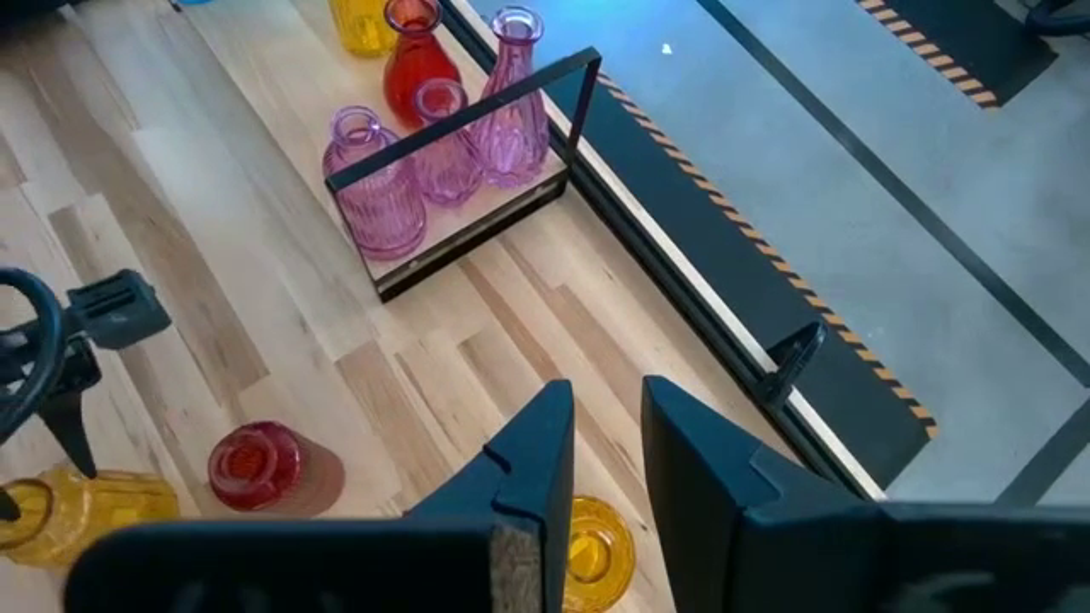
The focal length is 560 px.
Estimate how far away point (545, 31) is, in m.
1.78
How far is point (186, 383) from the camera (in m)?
0.43
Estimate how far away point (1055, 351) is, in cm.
155.8
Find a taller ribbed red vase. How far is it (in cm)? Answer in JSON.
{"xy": [418, 62], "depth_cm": 44.0}
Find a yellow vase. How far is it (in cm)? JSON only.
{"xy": [77, 508], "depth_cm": 31.2}
